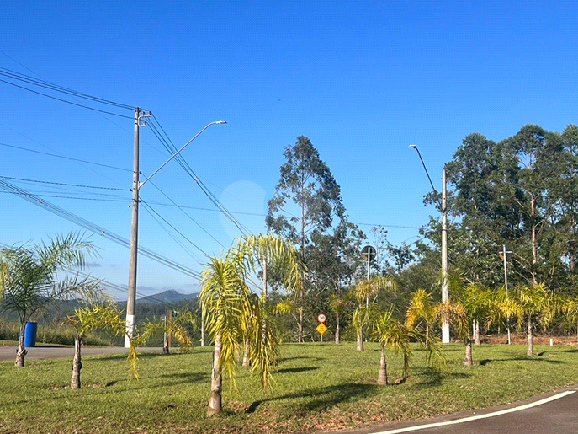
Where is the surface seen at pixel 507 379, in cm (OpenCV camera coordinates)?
(470, 350, 1468)

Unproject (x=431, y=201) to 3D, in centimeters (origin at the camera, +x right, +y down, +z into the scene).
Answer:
(1436, -152, 6895)

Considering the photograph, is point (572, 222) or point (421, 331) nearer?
point (421, 331)

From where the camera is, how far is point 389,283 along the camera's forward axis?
1742 cm

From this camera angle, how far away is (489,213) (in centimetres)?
6355

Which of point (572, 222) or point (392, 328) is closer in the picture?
point (392, 328)

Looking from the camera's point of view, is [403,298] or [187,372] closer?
[187,372]

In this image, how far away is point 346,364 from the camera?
54.6 ft

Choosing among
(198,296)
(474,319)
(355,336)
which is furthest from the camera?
(355,336)

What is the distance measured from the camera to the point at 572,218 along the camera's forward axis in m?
58.5

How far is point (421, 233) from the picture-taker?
6506 centimetres

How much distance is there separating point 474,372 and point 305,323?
3339 cm

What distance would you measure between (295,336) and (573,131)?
34.6 metres

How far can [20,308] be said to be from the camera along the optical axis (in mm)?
16086

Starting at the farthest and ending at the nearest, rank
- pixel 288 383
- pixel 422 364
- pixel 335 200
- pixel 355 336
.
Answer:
pixel 335 200, pixel 355 336, pixel 422 364, pixel 288 383

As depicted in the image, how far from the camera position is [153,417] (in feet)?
29.9

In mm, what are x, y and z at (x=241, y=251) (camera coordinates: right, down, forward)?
(-660, 484, 9458)

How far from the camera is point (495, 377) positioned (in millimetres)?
14802

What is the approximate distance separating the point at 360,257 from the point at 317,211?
5.88m

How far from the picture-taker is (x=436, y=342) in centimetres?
1364

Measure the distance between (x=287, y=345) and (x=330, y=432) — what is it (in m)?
17.4

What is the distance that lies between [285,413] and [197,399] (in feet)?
5.21

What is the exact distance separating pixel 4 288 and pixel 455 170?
56.0m
